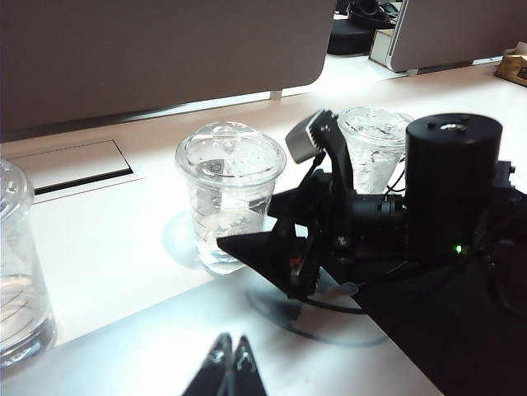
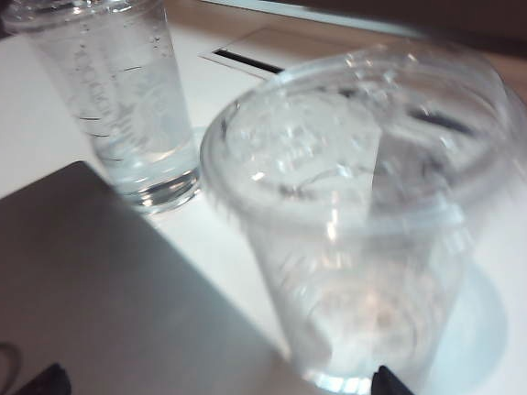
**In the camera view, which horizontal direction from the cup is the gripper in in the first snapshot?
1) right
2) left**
1

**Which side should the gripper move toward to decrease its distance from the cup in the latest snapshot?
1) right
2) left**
2

